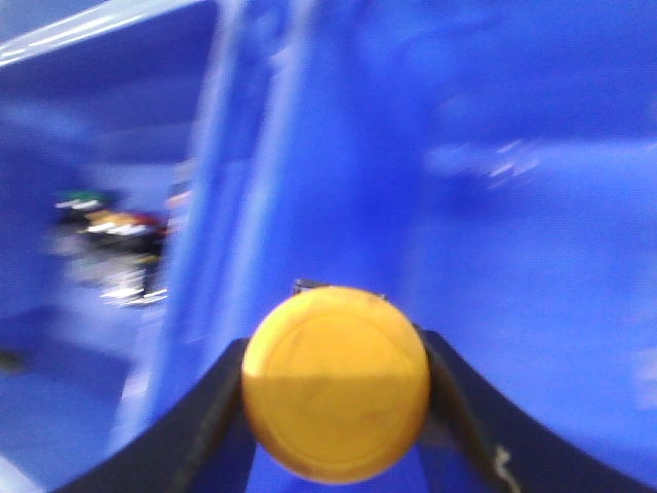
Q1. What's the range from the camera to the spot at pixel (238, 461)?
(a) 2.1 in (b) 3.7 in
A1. (b) 3.7 in

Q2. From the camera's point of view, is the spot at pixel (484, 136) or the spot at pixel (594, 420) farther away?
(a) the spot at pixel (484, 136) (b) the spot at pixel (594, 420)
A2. (a) the spot at pixel (484, 136)

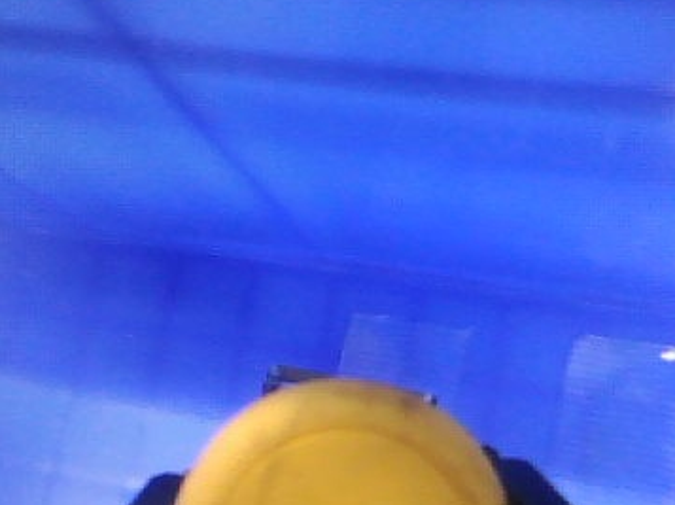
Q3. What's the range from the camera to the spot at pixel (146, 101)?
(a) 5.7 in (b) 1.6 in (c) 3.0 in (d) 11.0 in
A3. (a) 5.7 in

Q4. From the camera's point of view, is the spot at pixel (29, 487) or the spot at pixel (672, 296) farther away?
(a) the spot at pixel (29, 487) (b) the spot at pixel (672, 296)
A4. (a) the spot at pixel (29, 487)

